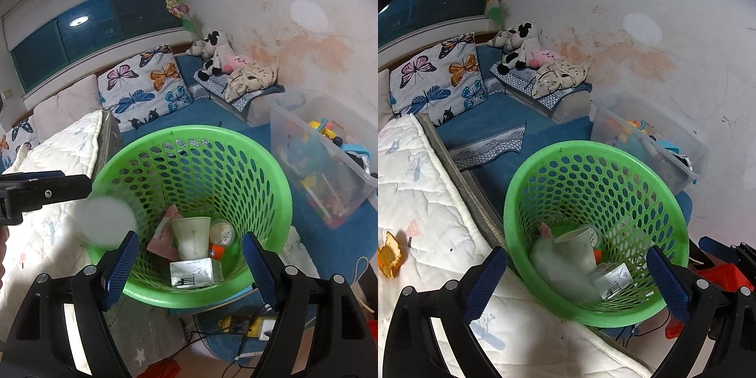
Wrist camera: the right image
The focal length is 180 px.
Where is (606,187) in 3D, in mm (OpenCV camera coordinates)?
(78, -3, 351)

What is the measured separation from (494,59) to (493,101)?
33.8 cm

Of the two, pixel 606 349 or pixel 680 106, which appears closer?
pixel 606 349

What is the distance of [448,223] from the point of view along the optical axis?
169 mm

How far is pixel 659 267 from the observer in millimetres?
86

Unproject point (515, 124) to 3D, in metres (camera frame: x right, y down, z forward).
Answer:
(-0.252, -0.312, 0.808)

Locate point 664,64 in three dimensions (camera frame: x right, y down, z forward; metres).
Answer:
(0.401, -0.536, 0.533)

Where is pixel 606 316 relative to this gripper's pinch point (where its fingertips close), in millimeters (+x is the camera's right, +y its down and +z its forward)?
(32, 84, 12)

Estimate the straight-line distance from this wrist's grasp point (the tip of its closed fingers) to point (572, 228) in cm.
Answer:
32.5

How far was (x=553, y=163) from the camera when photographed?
27.5cm

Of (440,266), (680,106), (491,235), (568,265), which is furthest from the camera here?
(680,106)

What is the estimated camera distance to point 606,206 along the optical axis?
1.255 ft

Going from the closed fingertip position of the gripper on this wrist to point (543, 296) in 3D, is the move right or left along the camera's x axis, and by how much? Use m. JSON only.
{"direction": "left", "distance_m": 0.029}

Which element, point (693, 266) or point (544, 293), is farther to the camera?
point (693, 266)

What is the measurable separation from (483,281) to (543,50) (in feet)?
3.939

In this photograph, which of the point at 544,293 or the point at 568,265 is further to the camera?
the point at 568,265

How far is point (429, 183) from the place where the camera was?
19.6 cm

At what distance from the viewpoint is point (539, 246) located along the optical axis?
32.4 centimetres

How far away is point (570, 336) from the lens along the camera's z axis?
0.409ft

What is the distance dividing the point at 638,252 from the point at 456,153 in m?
0.746

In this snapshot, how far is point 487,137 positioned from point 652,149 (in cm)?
67.1

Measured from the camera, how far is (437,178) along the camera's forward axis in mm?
204

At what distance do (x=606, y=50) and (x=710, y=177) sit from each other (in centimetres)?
78.6

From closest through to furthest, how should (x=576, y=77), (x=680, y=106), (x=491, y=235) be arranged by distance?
(x=491, y=235), (x=680, y=106), (x=576, y=77)

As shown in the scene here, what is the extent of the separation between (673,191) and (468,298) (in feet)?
2.044

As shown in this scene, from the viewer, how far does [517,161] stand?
65.4 centimetres

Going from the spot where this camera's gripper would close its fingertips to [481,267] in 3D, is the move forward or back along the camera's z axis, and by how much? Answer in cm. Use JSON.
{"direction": "back", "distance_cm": 4.4}
